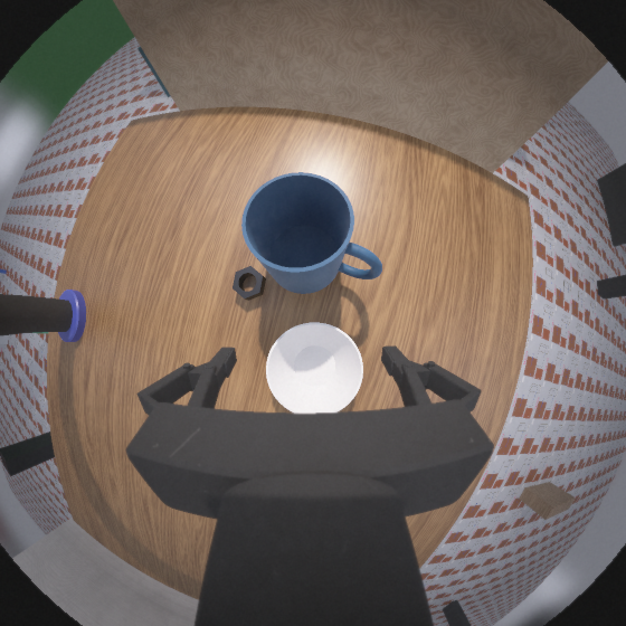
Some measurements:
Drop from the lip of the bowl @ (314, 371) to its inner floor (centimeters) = 3.3
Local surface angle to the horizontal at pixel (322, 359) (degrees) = 0
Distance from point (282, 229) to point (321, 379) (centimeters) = 17.3
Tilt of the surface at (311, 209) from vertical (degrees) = 0
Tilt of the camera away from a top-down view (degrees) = 4
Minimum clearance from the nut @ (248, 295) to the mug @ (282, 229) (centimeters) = 0.8
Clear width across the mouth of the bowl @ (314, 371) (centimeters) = 8.9
